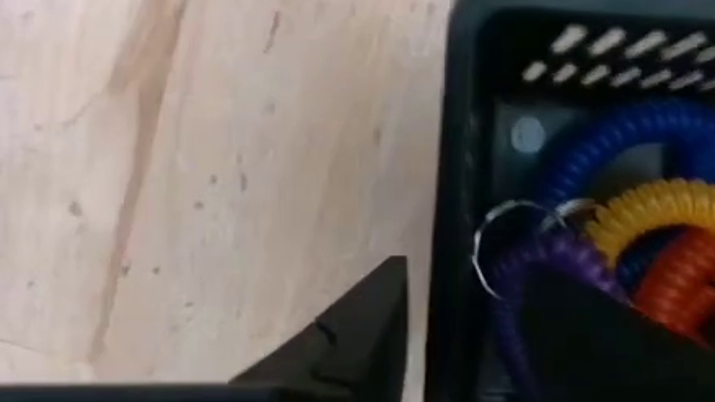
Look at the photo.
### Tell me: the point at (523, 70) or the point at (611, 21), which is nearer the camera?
point at (611, 21)

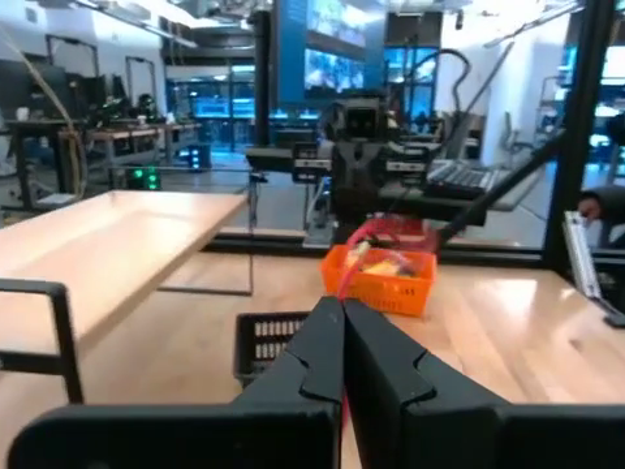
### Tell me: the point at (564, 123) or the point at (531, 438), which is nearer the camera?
point at (531, 438)

